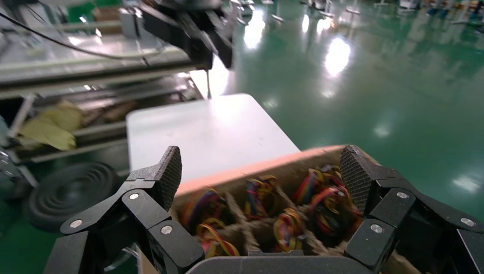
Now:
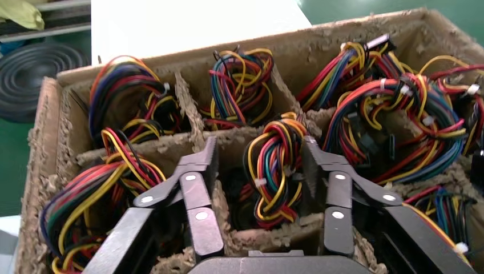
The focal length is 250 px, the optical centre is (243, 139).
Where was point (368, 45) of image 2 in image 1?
[323, 171]
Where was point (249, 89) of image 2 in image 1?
[266, 197]
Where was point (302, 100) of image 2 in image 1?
[294, 200]
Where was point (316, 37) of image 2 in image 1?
[296, 165]
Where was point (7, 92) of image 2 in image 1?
[48, 206]
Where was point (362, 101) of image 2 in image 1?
[324, 199]
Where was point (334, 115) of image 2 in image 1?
[312, 208]
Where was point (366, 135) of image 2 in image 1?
[331, 217]
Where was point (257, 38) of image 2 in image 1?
[266, 169]
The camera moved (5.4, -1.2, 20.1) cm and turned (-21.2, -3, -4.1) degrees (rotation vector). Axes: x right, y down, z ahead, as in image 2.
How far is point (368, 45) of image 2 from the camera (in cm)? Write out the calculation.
Match in image 1: (323, 171)
Lens distortion: small
With the camera's turn undone = (323, 171) rotated by (21.2, 3, 4.1) degrees = (340, 83)
Disparity in y = 83 - 45 = 38 px
Pixels from centre = 83 - 139 = -56 px
Depth = (focal length · move down - pixels from centre · move ahead) / disparity = (250 · (-1.2) - (-56) · 20.1) / 38 = (-300 - (-1125.6)) / 38 = 825.6 / 38 = 21.7 cm
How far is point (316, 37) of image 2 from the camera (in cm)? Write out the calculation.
Match in image 1: (296, 165)
Lens distortion: small
With the camera's turn undone = (296, 165) rotated by (21.2, 3, 4.1) degrees = (313, 75)
Disparity in y = 75 - 37 = 38 px
Pixels from centre = 75 - 139 = -64 px
Depth = (focal length · move down - pixels from centre · move ahead) / disparity = (250 · (-1.2) - (-64) · 20.1) / 38 = (-300 - (-1286.4)) / 38 = 986.4 / 38 = 26.0 cm
